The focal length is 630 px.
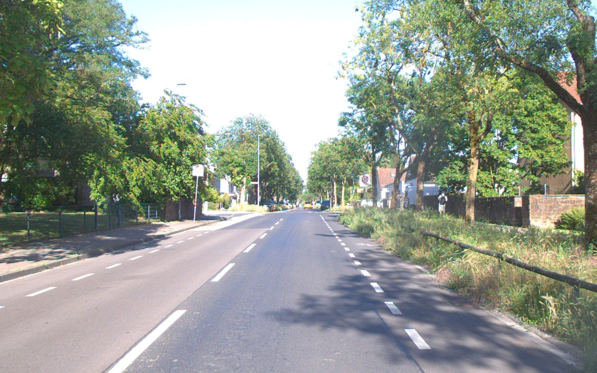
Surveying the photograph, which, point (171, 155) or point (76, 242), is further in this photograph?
point (171, 155)

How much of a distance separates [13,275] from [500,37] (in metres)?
10.9

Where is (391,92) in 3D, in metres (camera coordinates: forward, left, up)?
(34.45, -5.13, 4.95)

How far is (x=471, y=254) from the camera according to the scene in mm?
10813

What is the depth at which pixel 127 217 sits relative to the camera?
3548 cm

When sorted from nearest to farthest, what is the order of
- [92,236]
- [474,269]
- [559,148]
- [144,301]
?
1. [144,301]
2. [474,269]
3. [92,236]
4. [559,148]

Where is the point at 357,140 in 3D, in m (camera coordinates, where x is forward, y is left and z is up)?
(46.51, -4.36, 3.24)

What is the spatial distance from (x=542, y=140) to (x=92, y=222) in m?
27.4

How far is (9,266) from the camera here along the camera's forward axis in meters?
13.4

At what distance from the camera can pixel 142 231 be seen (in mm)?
26957

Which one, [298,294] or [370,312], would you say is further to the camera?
[298,294]

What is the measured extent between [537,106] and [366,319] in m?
35.9

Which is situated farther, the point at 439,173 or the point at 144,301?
the point at 439,173

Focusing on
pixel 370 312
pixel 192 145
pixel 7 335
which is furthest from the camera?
pixel 192 145

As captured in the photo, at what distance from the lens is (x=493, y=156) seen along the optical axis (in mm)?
40449

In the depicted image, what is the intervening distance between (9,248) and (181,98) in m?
22.4

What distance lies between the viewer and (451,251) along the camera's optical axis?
12.6 m

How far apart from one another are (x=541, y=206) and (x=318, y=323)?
2219cm

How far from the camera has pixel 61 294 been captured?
9905 millimetres

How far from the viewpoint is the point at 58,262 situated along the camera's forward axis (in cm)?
1532

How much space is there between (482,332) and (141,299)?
473cm

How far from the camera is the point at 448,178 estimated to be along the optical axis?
1678 inches

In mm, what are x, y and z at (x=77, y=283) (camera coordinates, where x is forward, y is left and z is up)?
(11287, 3915, -1642)
